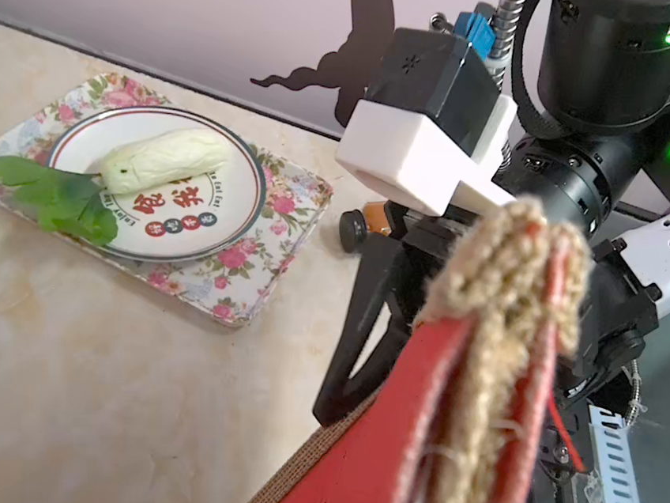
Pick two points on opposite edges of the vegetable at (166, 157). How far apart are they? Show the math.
Actual size ≈ 12.2 cm
Edge pixels: (101, 175), (227, 141)
Size in the image = √((227 - 101)² + (175 - 141)²) = 131 px
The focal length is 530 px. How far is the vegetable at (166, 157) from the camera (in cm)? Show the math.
Distance = focal length × actual size / size in the image = 530 × 12.2 / 131 = 49.4 cm
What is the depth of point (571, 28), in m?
0.21
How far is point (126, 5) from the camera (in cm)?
66.4
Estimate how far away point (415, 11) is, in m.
0.63
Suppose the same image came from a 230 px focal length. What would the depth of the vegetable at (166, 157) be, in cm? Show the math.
Distance = focal length × actual size / size in the image = 230 × 12.2 / 131 = 21.4 cm
